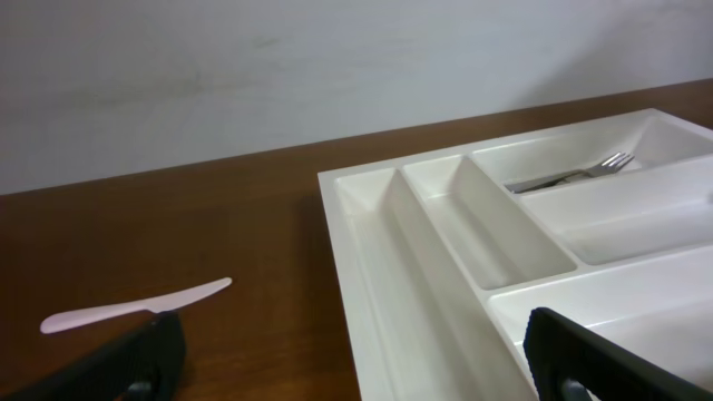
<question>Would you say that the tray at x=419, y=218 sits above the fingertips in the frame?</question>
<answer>Yes.</answer>
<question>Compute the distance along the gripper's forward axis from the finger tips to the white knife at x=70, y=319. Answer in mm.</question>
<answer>Looks like 184 millimeters.</answer>
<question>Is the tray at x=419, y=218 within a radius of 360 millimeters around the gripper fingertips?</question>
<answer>Yes.</answer>
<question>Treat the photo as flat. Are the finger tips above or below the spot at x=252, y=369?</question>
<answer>In the photo, the finger tips are above the spot at x=252, y=369.</answer>
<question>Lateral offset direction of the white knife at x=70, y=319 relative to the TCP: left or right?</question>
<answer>For the white knife at x=70, y=319, it's left.</answer>
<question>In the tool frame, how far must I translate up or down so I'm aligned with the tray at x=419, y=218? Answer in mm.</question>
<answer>Move the gripper 97 millimeters down.</answer>
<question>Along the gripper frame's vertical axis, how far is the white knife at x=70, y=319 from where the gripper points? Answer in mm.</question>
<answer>You'd move 177 millimeters down.</answer>
